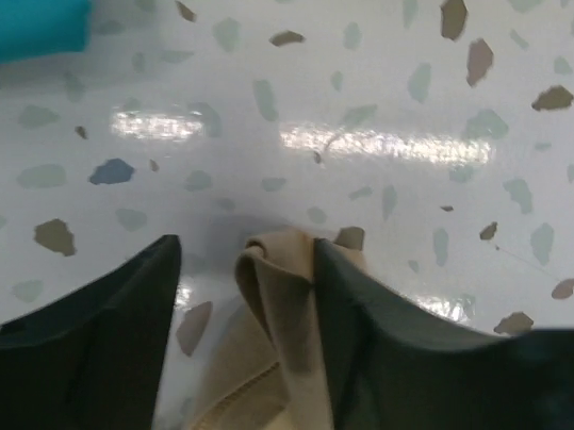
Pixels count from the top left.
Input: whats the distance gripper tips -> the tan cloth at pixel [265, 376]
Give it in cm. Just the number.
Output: 6.4
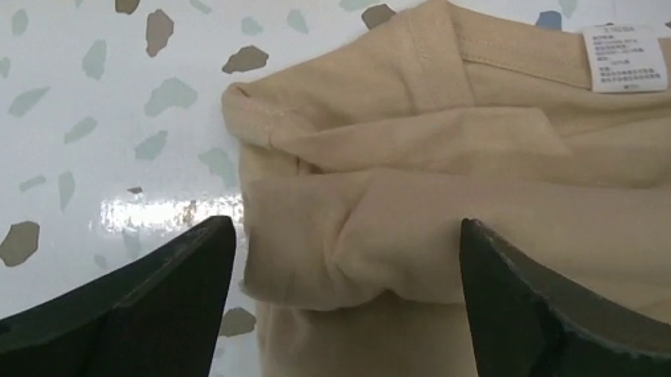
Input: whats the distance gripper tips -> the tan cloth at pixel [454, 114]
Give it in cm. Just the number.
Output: 7.5
